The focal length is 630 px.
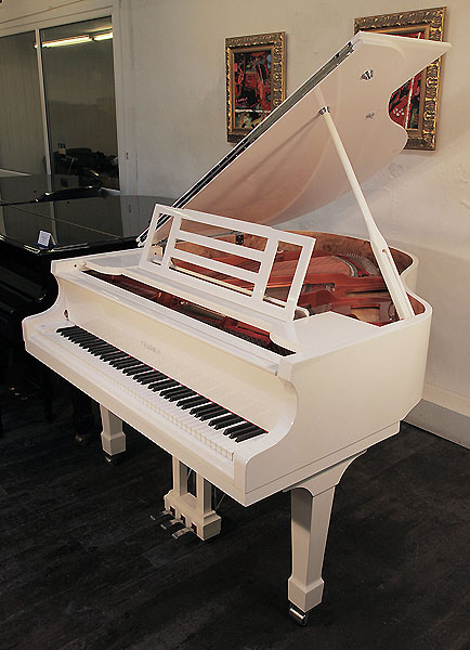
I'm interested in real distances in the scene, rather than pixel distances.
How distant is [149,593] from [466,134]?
8.14 feet

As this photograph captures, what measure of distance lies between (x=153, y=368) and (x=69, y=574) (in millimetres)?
825

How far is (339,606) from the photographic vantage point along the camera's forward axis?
7.11 ft

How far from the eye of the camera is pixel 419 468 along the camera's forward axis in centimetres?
305

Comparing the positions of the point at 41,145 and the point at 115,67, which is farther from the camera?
the point at 41,145

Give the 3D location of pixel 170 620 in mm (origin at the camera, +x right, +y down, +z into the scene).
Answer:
(-214, 982, 2092)

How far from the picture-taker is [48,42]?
6.16 meters

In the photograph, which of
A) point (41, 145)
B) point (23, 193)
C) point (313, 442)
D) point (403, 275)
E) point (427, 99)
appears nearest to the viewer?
point (313, 442)

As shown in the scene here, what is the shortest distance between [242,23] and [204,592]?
3.42 m

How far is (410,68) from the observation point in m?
2.07

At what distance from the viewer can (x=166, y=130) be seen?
15.9 feet

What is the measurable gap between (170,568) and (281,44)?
3.00 metres

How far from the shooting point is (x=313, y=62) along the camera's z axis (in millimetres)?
3656

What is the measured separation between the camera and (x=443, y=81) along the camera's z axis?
3.05 m

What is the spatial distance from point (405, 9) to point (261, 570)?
271cm

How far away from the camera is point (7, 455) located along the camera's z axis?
3.05m

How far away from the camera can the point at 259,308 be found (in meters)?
1.94

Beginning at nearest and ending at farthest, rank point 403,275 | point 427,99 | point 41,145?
point 403,275, point 427,99, point 41,145

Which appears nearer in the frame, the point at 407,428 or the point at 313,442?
the point at 313,442

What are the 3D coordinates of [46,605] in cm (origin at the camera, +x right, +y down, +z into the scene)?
(-65, 96, 215)

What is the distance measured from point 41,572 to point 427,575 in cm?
142

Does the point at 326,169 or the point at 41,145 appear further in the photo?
the point at 41,145

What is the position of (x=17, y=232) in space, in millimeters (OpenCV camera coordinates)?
(-1138, -485, 3295)
